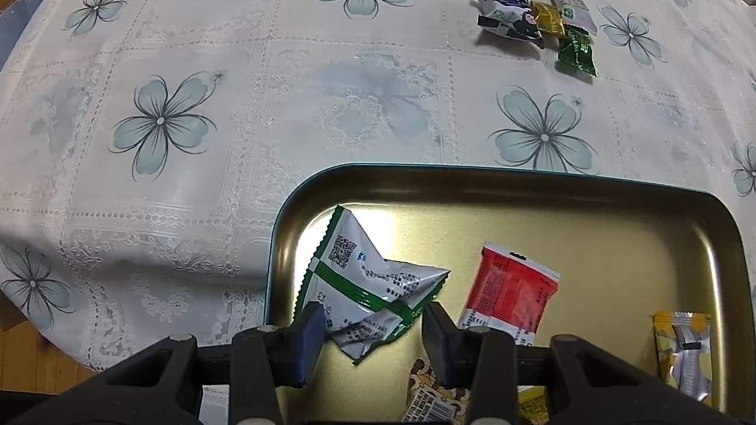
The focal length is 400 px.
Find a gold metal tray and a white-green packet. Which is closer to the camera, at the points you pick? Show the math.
Gold metal tray: at (531, 196), depth ~ 21.8 cm
White-green packet: at (365, 275), depth ~ 17.2 cm
Compare the depths: 17.2 < 21.8
Closer to the camera: white-green packet
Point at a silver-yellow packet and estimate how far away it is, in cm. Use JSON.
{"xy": [683, 351], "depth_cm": 18.2}
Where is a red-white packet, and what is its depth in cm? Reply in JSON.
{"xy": [509, 291], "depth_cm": 19.5}
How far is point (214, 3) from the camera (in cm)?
26.6
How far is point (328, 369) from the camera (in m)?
0.189
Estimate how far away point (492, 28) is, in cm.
25.3
